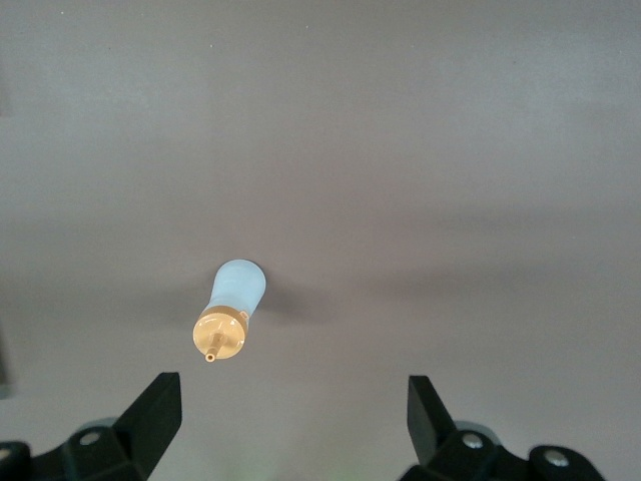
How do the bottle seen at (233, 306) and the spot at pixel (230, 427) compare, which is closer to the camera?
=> bottle seen at (233, 306)
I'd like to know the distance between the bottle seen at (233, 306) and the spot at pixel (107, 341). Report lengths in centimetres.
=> 28
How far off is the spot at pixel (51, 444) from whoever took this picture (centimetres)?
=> 61
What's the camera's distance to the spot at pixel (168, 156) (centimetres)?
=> 50
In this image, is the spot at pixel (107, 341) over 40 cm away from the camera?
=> Yes.
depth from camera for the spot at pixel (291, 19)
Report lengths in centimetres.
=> 46
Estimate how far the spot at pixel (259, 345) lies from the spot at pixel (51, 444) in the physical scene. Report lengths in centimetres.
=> 38
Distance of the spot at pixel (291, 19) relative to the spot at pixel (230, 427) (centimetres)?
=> 59
